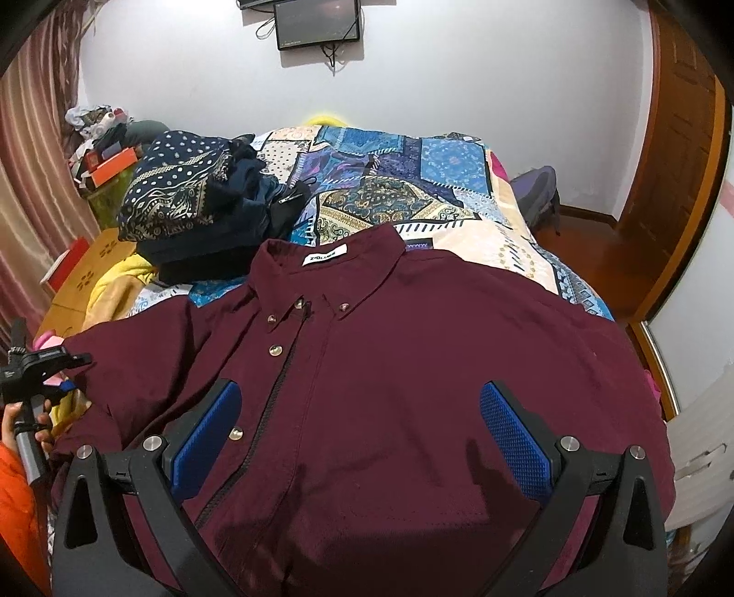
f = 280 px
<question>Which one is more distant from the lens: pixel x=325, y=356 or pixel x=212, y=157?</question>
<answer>pixel x=212, y=157</answer>
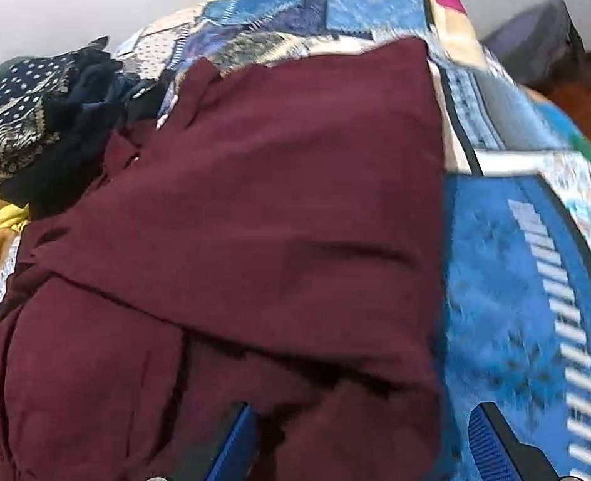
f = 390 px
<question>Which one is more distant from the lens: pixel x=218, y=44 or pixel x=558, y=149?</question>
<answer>pixel x=218, y=44</answer>
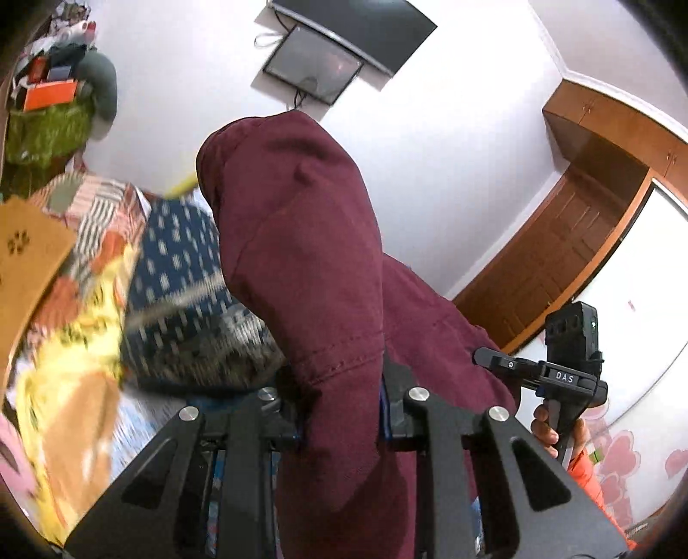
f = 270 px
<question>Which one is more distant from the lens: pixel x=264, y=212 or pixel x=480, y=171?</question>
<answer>pixel x=480, y=171</answer>
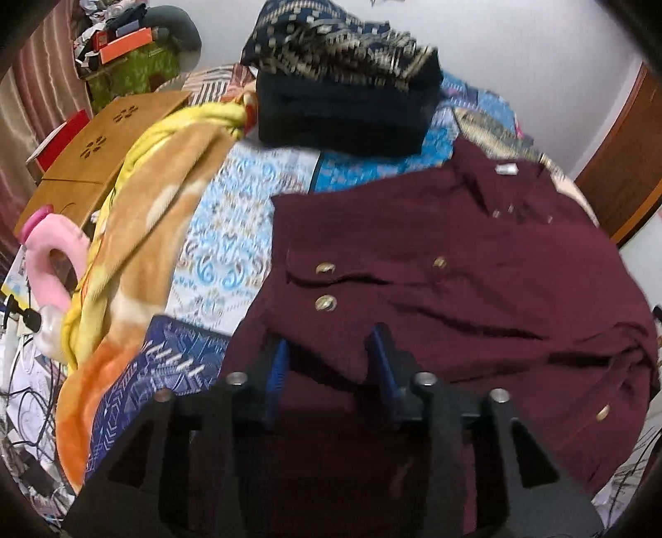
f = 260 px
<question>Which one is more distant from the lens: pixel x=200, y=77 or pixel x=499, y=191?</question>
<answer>pixel x=200, y=77</answer>
